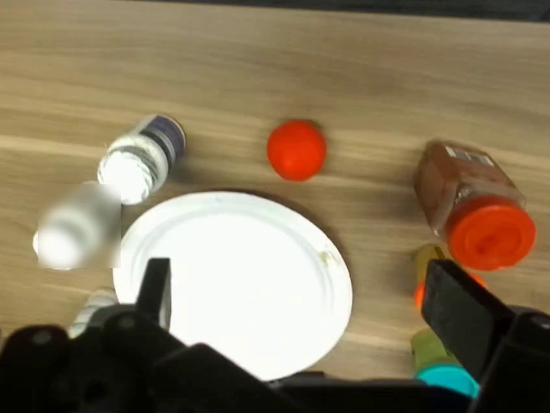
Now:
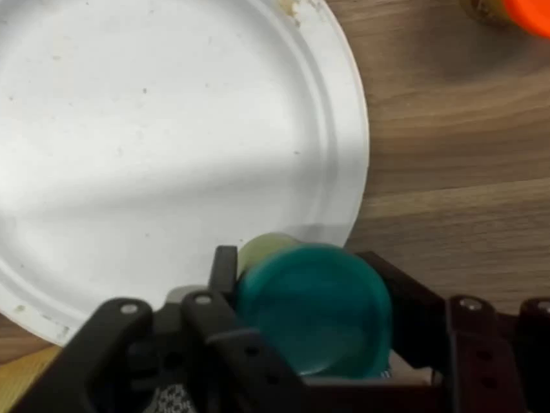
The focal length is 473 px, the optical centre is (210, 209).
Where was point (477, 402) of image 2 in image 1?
on the gripper
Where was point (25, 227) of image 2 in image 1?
hidden
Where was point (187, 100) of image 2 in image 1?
[264, 269]
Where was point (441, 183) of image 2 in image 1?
[386, 337]
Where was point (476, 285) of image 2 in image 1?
hidden
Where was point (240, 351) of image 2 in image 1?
on the gripper
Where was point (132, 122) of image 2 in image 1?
[234, 271]
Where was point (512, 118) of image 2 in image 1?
hidden
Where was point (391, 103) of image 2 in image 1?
[368, 297]
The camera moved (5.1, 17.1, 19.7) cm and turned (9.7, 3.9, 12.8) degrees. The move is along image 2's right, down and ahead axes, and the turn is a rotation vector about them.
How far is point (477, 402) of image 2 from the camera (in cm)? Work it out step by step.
In image 1: it moves with the camera, so can't triangulate
Estimated depth ≈ 8.1 cm
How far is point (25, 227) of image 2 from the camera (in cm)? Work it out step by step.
In image 1: hidden, so can't triangulate
Estimated depth ≈ 25.3 cm
